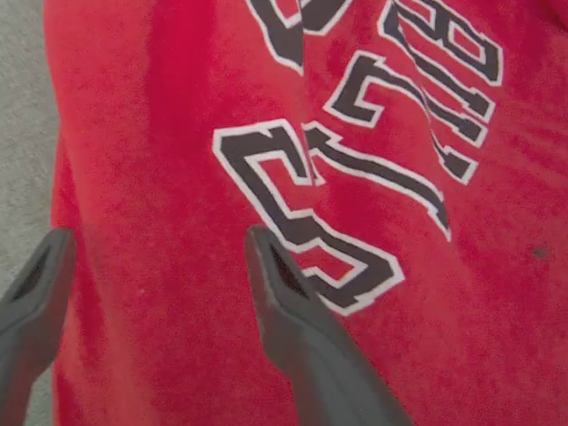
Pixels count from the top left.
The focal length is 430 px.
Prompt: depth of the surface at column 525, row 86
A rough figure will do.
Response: ~20 cm.

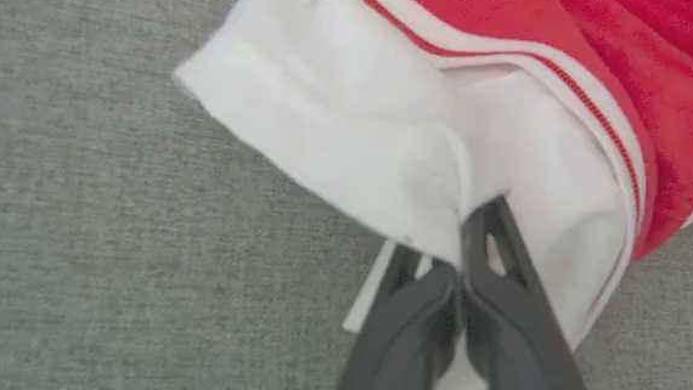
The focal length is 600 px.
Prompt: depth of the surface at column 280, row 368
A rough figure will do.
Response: ~14 cm.

